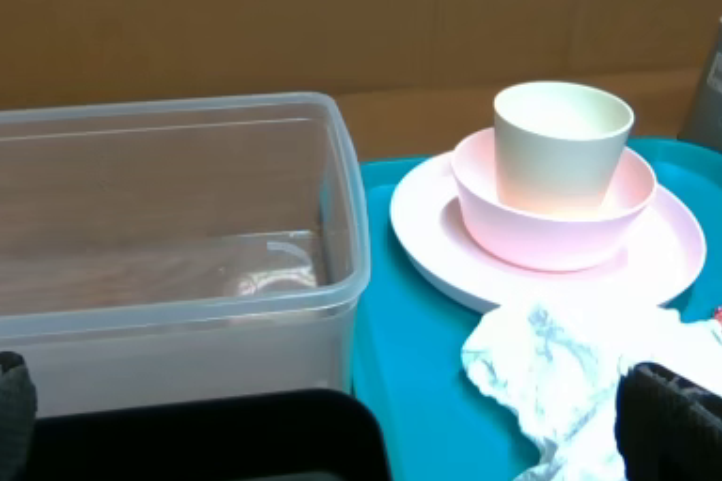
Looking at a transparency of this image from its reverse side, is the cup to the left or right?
Left

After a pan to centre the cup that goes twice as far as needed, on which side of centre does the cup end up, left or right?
Left

